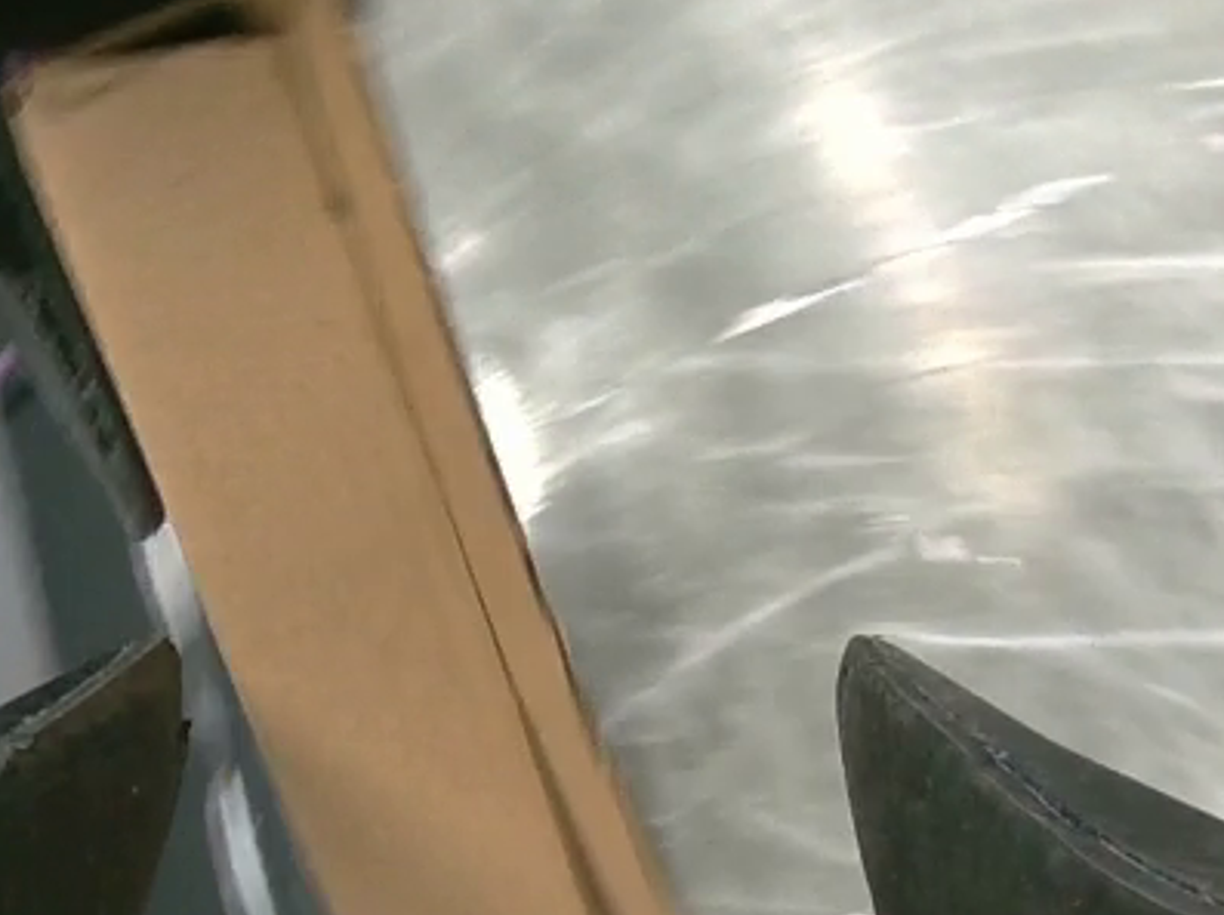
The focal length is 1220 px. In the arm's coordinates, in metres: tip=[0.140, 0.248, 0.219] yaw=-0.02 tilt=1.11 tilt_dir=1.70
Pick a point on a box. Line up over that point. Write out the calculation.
Box: at (214, 183)
Going straight down, the gripper lands at: (506, 667)
Error right in the image ≈ -0.021 m
Error up in the image ≈ 0.050 m
Image right, in the arm's axes = (cos(yaw), sin(yaw)) = (cos(-0.02), sin(-0.02)) = (1.000, -0.020)
Image up, in the arm's axes = (-sin(yaw), cos(yaw)) = (0.020, 1.000)
Move = error right × image right + error up × image up = -0.021 × (1.000, -0.020) + 0.050 × (0.020, 1.000) = (-0.020, 0.050) m
Goal = tip + move = (0.140, 0.248) + (-0.020, 0.050) = (0.120, 0.298) m
Distance to move = √((-0.020)² + 0.050²) = 0.054 m
Already lined up (within 0.02 m)? 0.054 ≥ 0.02, so no
